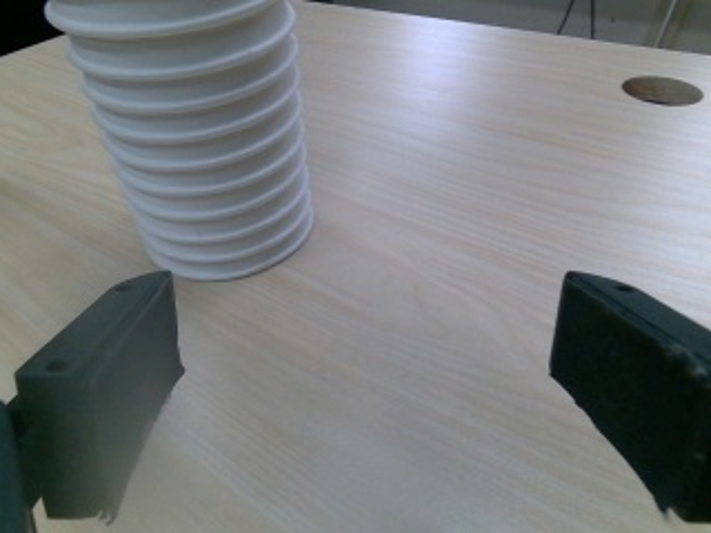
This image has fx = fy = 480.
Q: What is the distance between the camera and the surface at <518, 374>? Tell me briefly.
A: 0.180 m from the camera.
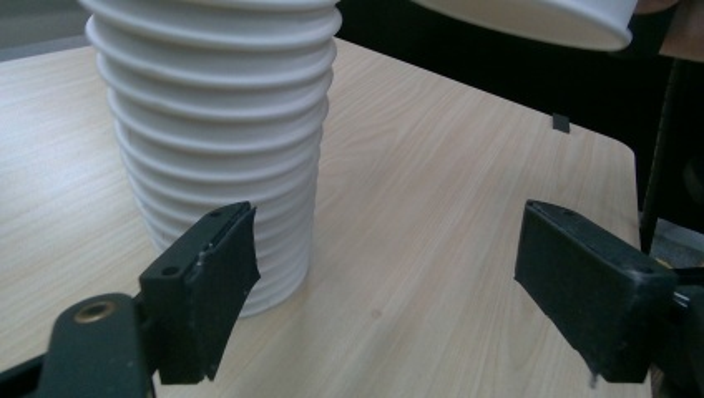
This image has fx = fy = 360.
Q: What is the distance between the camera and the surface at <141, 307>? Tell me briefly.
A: 0.064 m from the camera.
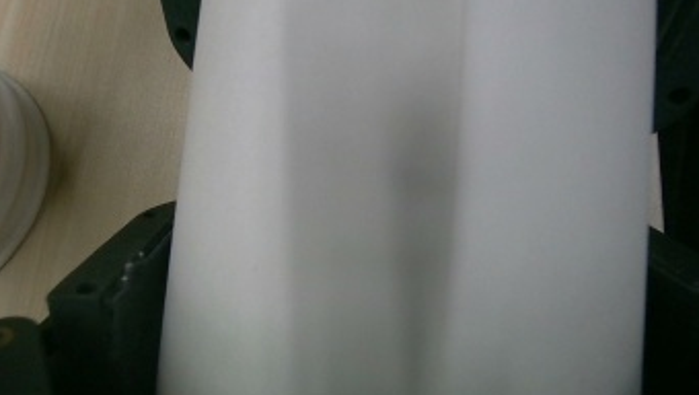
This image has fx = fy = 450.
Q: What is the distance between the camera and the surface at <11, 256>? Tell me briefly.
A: 0.140 m from the camera.
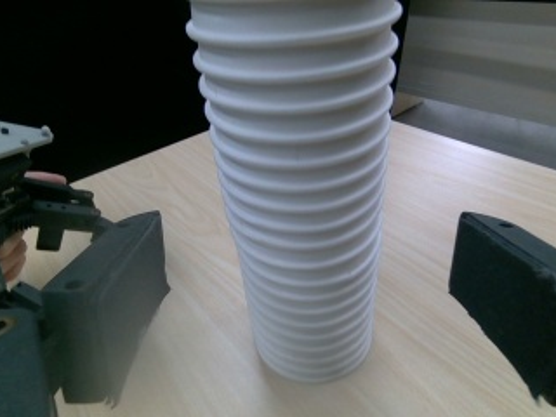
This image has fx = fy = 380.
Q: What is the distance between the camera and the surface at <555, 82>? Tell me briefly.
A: 1.327 m from the camera.
